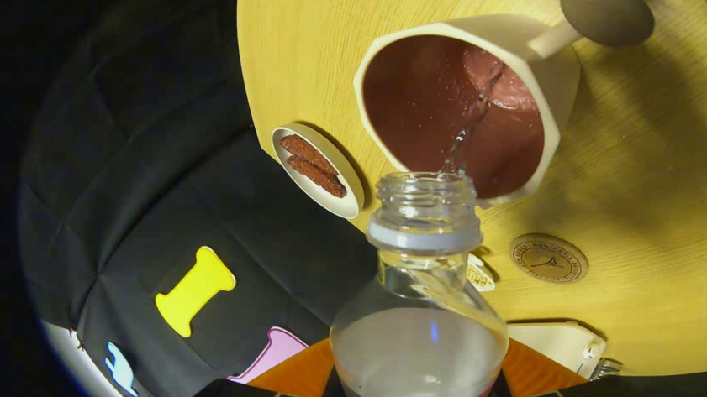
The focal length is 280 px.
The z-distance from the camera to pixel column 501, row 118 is 14.6 centimeters.
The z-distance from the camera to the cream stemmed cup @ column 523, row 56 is 6.1 centimeters.
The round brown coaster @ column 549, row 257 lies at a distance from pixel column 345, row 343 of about 26.4 centimeters.
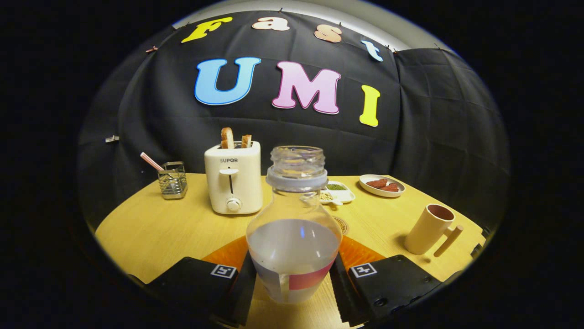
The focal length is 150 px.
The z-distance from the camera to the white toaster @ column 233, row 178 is 27.3 centimeters.
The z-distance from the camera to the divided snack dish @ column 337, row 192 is 44.2 centimeters.
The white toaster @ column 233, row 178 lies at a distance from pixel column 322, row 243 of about 23.9 centimeters.
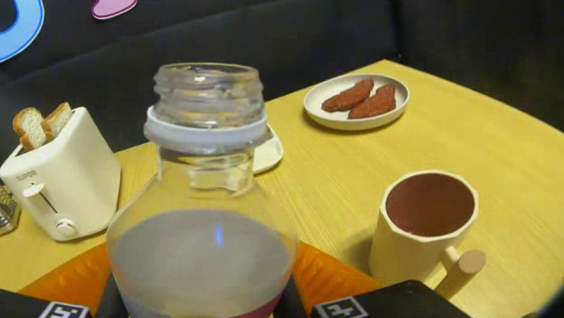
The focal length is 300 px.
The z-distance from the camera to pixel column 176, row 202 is 8.3 centimeters.
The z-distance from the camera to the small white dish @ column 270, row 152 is 45.7 centimeters.
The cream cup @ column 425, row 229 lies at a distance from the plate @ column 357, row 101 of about 32.8 centimeters.
